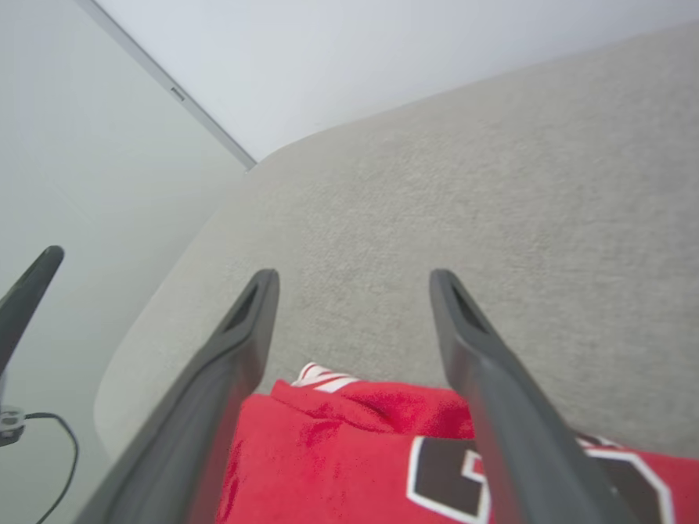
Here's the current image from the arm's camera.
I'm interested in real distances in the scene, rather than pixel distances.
| the spot at (37, 123) / the spot at (466, 103) distance | 81.5 centimeters. |
| the spot at (37, 123) depth from viewpoint | 72.5 centimeters. |
| estimated 3D distance, the spot at (671, 201) to the spot at (550, 386) | 11.3 centimeters. |
| the spot at (127, 393) depth | 41.7 centimeters. |
| the spot at (297, 105) depth value | 82.6 centimeters. |
| more distant: the spot at (550, 386) or the spot at (541, 261) | The spot at (541, 261). |
| camera-to-spot at (671, 201) distance | 18.6 centimeters. |
